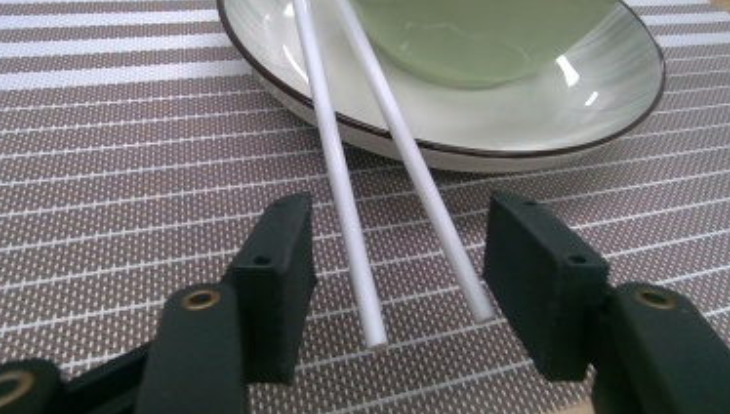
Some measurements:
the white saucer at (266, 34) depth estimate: 178 millimetres
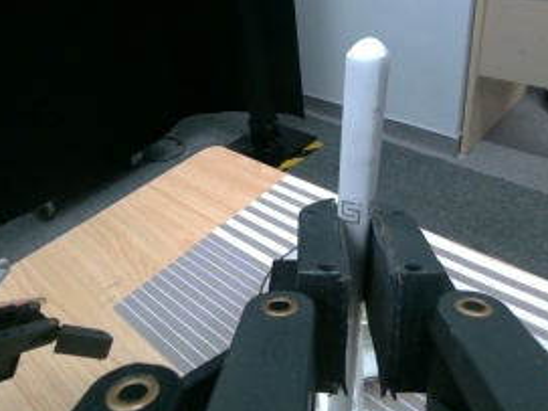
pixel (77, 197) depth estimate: 1778 millimetres
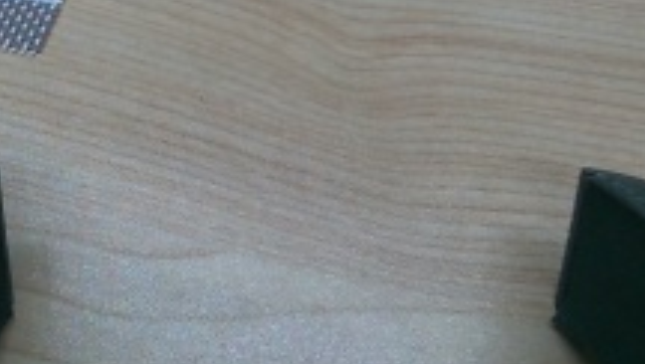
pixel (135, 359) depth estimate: 95 millimetres
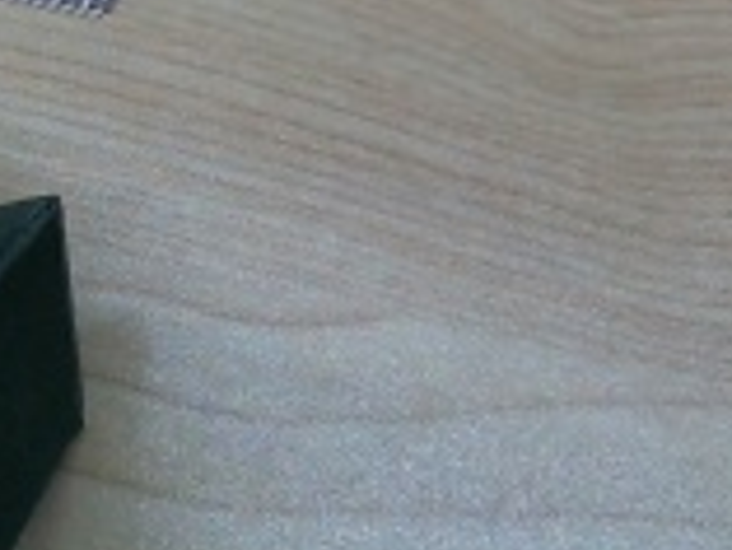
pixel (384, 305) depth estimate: 107 millimetres
